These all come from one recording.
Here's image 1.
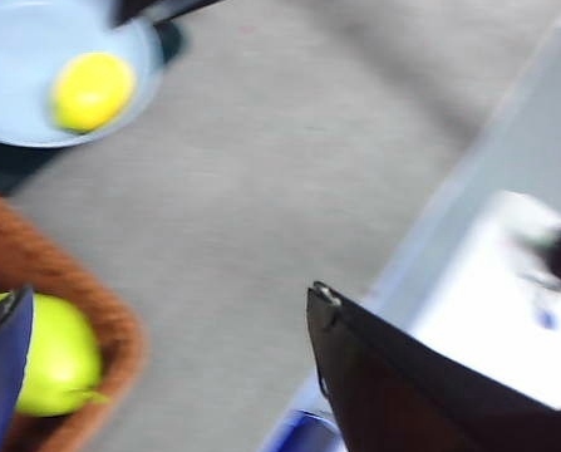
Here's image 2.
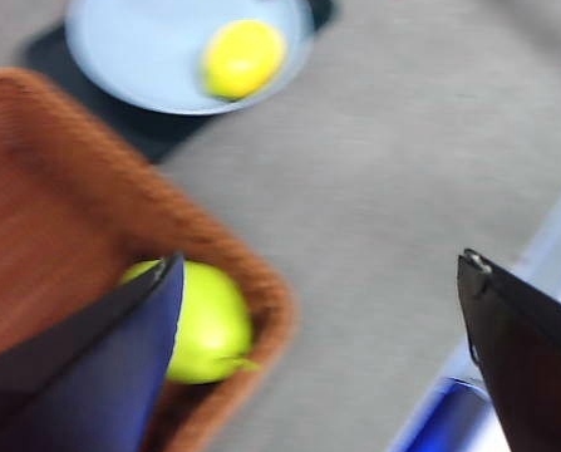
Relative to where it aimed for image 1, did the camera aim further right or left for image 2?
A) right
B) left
B
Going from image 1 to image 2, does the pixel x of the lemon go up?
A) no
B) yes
B
